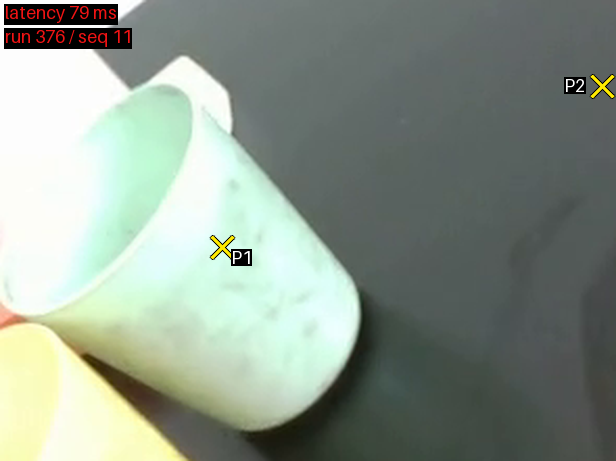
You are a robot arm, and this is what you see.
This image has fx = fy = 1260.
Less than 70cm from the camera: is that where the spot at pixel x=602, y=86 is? yes
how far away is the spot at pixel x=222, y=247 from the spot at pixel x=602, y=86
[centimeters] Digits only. 12.4
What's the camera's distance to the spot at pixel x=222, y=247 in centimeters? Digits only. 32.6
